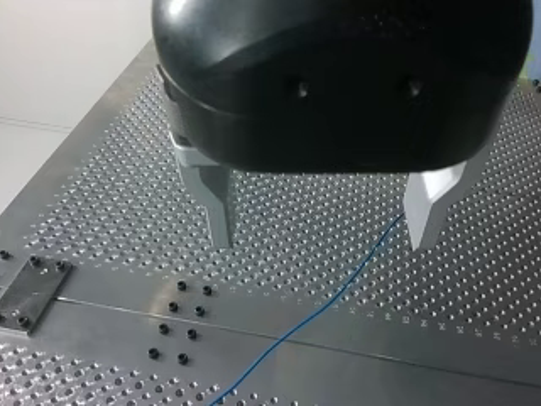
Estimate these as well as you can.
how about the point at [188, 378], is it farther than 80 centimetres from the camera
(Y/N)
N
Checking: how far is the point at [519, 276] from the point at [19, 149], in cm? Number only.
182.7
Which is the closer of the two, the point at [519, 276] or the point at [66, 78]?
point at [519, 276]
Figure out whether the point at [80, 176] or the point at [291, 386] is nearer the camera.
point at [291, 386]
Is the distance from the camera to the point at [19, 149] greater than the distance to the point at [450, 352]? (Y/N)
Y
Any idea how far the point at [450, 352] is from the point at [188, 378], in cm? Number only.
27.6
